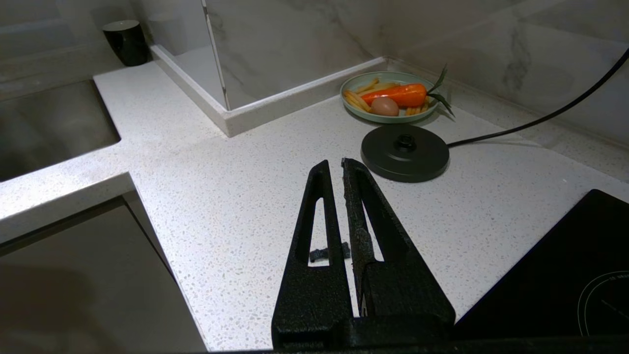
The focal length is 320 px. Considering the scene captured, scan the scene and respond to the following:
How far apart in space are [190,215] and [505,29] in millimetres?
568

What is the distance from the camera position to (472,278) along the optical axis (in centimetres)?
34.6

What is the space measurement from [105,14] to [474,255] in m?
1.049

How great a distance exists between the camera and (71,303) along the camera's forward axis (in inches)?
23.01

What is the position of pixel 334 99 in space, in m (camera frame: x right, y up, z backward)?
(0.042, 0.166, -0.664)

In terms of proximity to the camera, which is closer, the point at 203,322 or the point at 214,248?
the point at 203,322

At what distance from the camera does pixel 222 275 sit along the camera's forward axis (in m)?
0.366

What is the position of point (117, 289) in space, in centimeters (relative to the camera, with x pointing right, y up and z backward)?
(-39.5, -22.2, -63.2)

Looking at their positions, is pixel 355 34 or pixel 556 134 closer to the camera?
pixel 556 134

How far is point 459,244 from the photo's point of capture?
38.0 centimetres

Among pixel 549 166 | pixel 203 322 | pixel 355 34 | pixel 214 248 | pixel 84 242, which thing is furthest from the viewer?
pixel 355 34

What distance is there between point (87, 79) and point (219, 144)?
51.7 cm

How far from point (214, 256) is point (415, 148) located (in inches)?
13.26

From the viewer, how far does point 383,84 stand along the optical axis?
2.204 ft

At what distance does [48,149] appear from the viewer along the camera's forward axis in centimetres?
84.2

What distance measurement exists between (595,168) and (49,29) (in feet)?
3.971

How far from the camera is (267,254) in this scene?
0.383m

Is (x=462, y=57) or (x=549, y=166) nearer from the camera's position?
(x=549, y=166)

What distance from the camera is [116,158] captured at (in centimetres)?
55.1

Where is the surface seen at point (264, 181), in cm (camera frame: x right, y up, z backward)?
(-7.6, -0.4, -48.2)

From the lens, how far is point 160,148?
1.849ft

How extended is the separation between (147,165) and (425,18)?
574 millimetres

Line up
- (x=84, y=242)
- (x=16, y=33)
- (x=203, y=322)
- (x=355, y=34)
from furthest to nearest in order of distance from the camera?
(x=16, y=33), (x=355, y=34), (x=84, y=242), (x=203, y=322)
